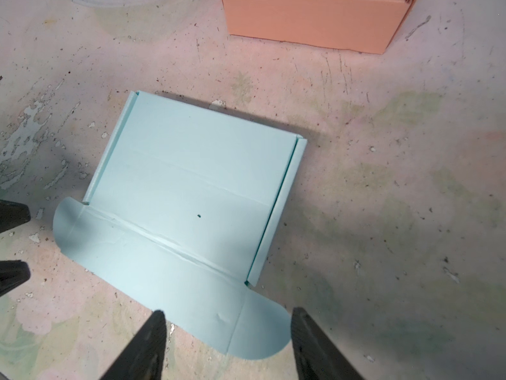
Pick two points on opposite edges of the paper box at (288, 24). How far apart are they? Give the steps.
Physical span ≈ 14.7 cm
Edge pixels: (227, 24), (400, 24)
Span in the image = 400 − 227 = 173 px
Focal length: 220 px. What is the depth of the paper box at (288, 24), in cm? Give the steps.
Distance from the camera = focal length × physical span ÷ span in the image = 220 × 14.7 ÷ 173 = 18.7 cm
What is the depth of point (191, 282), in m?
0.145
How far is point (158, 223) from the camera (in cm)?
16.0
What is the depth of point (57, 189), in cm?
24.3
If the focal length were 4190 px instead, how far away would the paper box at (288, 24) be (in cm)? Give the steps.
Distance from the camera = focal length × physical span ÷ span in the image = 4190 × 14.7 ÷ 173 = 356.0 cm
